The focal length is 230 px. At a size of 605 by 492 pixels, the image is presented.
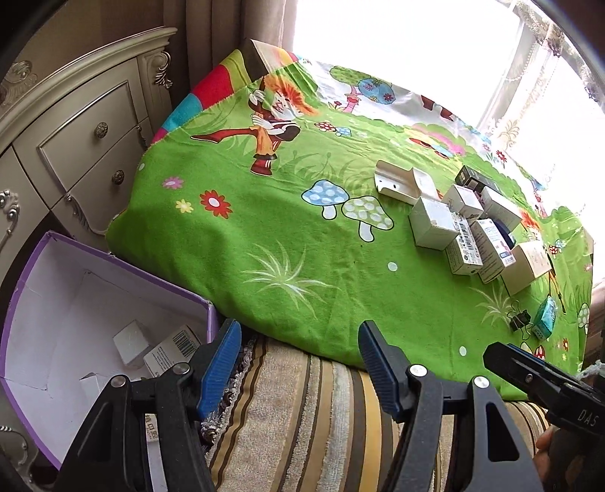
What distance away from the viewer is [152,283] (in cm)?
17.7

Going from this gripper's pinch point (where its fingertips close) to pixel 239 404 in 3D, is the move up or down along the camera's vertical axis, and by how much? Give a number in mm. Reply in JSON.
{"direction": "down", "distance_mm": 58}

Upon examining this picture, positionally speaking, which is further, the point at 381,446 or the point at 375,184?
the point at 375,184

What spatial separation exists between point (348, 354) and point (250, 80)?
399 mm

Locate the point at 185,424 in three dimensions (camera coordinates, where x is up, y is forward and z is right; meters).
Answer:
(-0.045, 0.048, -0.031)

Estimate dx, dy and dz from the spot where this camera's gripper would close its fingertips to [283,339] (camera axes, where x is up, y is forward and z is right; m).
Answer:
(-0.022, 0.035, -0.011)

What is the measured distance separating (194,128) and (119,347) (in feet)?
0.938

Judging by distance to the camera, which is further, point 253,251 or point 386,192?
point 386,192

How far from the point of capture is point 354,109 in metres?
0.416

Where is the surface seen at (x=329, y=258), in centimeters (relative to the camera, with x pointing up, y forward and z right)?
(0.3, 20.4, 2.8)

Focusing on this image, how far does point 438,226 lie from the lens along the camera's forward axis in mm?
198

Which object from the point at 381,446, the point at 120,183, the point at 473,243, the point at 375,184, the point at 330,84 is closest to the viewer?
the point at 381,446

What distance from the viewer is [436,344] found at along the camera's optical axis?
0.562ft

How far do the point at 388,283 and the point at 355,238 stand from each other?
5.3 centimetres

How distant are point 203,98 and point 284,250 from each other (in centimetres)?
24.4

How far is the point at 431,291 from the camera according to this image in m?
0.199

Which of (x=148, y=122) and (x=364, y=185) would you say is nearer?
(x=364, y=185)

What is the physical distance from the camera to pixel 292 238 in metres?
0.209

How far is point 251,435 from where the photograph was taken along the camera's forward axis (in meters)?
0.104

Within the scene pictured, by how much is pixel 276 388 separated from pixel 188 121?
0.309 meters

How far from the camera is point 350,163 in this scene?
28.8 cm

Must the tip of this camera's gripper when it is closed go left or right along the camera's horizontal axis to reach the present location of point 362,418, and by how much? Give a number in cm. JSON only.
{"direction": "right", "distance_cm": 3.9}

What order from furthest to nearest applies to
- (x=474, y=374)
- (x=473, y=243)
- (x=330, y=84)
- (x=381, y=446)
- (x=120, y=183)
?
(x=330, y=84)
(x=120, y=183)
(x=473, y=243)
(x=474, y=374)
(x=381, y=446)

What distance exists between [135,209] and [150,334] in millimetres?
139

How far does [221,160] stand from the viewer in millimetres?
235

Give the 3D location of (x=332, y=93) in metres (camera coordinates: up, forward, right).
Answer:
(0.381, 0.425, 0.077)

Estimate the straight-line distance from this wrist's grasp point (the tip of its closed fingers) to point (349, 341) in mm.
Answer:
55
